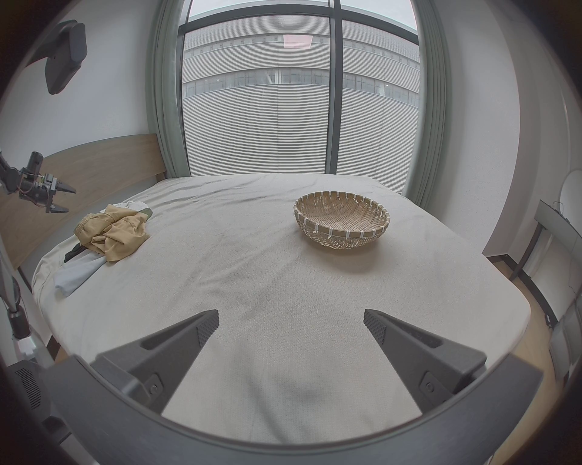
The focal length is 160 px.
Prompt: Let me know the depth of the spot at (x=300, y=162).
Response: 1.42 m

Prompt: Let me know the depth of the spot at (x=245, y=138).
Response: 1.29 m

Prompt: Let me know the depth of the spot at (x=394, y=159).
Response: 1.28 m

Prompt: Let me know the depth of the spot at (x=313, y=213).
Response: 0.53 m

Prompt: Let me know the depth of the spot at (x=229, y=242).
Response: 0.42 m

